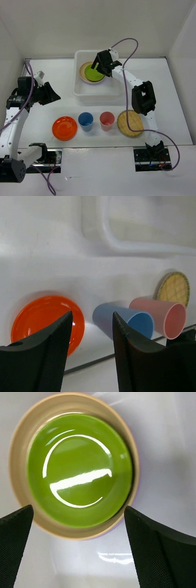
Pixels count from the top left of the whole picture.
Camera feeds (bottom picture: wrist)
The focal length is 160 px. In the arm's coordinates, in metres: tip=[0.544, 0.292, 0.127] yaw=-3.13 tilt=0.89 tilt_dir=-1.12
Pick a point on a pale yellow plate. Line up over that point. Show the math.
Pale yellow plate: at (17, 469)
Where the gripper would land: (104, 499)
Offset right in the image ≈ -0.140 m
Offset up in the image ≈ 0.040 m
Image right, in the arm's axes = (cos(yaw), sin(yaw)) = (cos(-3.13), sin(-3.13)) = (-1.000, -0.012)
Image up, in the arm's axes = (-sin(yaw), cos(yaw)) = (0.012, -1.000)
Move = offset right * image right + offset up * image up = -0.140 * (-1.000, -0.012) + 0.040 * (0.012, -1.000) = (0.140, -0.038) m
Goal = tip + move = (0.544, 0.292) + (0.140, -0.038) = (0.684, 0.254) m
Length of the move = sqrt(0.140^2 + (-0.038)^2) = 0.145 m
Lined up already (within 0.02 m)? 0.145 >= 0.02, so no
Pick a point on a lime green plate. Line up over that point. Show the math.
Lime green plate: at (79, 469)
Where the gripper would land: (104, 499)
Offset right in the image ≈ -0.037 m
Offset up in the image ≈ 0.038 m
Image right, in the arm's axes = (cos(yaw), sin(yaw)) = (cos(-3.13), sin(-3.13)) = (-1.000, -0.012)
Image up, in the arm's axes = (-sin(yaw), cos(yaw)) = (0.012, -1.000)
Move = offset right * image right + offset up * image up = -0.037 * (-1.000, -0.012) + 0.038 * (0.012, -1.000) = (0.037, -0.038) m
Goal = tip + move = (0.544, 0.292) + (0.037, -0.038) = (0.581, 0.254) m
Length of the move = sqrt(0.037^2 + (-0.038)^2) = 0.053 m
Lined up already (within 0.02 m)? 0.053 >= 0.02, so no
